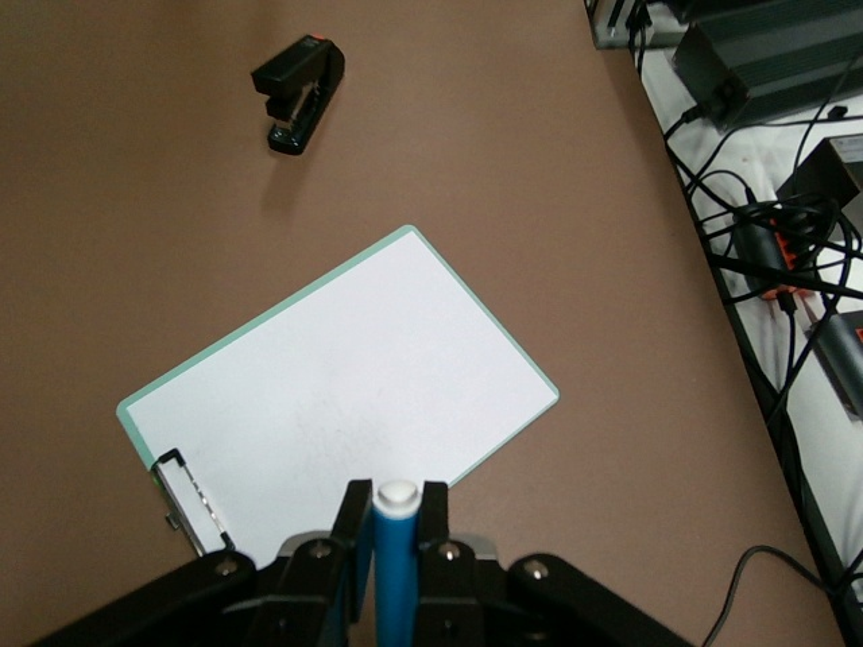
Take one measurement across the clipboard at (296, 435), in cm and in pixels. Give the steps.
Actual size ≈ 30.7 cm
Endpoints: (173, 513), (491, 315)
Apparent size = √((491 − 173)² + (513 − 315)²) = 375 px
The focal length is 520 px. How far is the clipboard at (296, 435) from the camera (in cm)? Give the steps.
Distance = focal length × actual size / apparent size = 520 × 30.7 / 375 = 42.6 cm
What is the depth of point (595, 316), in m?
0.487
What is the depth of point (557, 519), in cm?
41.3
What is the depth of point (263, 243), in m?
0.503
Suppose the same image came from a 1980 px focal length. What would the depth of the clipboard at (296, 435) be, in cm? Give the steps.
Distance = focal length × actual size / apparent size = 1980 × 30.7 / 375 = 162.1 cm
